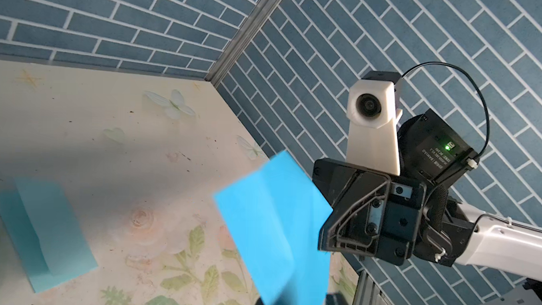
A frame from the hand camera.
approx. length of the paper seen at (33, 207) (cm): 13.2
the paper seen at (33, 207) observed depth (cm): 31.6
